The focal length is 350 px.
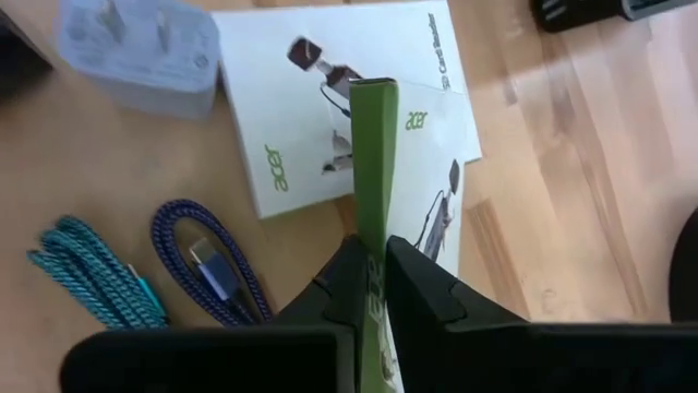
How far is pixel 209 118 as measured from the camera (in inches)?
6.06

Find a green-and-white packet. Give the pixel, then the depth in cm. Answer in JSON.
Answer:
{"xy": [375, 164], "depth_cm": 9.2}

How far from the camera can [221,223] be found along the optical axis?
15.5 cm

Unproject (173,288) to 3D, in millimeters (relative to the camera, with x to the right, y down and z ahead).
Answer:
(-72, 39, 148)

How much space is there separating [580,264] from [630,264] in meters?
0.053

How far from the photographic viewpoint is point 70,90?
13.6cm

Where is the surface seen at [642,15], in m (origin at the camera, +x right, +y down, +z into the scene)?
(0.143, -0.086, 0.170)

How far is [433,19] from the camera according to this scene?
0.575 ft

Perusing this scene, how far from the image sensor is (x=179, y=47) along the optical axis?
11.0cm

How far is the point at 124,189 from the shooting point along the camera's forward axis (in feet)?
0.467

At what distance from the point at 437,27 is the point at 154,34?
0.424ft

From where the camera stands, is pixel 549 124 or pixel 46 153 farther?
pixel 549 124

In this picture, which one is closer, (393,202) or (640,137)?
(393,202)

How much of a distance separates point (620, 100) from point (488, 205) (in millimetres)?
140

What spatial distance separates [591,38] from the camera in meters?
0.239

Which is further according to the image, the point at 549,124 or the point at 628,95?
the point at 628,95

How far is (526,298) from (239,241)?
17.5cm

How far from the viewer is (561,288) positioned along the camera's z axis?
229mm
